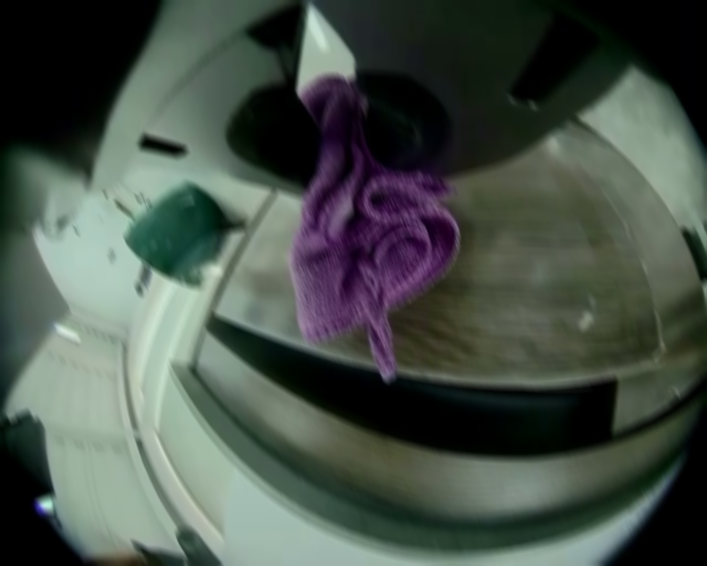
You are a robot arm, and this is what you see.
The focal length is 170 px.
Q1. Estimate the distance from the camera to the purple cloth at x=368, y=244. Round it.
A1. 8 cm or so.

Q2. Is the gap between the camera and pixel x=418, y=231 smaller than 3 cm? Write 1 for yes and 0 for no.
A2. 0

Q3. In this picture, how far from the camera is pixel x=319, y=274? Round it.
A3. About 8 cm from the camera.

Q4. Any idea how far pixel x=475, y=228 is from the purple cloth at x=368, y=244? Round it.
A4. approx 7 cm

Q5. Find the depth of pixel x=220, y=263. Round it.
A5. Approximately 118 cm.

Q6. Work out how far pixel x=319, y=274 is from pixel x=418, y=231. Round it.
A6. They're about 6 cm apart.

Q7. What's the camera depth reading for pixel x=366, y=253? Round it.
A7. Estimated at 8 cm.

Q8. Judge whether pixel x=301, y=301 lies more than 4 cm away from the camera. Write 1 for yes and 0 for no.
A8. 1

